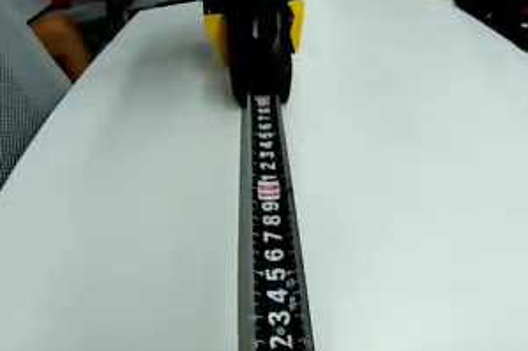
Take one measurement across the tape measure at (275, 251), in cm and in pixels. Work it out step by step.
Real span ≈ 2.5 cm
Edge pixels: (241, 256), (298, 248)
Apparent span = √((298 − 241)² + (256 − 248)²) = 58 px
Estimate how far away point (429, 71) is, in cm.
31.9
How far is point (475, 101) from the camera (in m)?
0.281
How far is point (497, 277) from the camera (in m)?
0.159
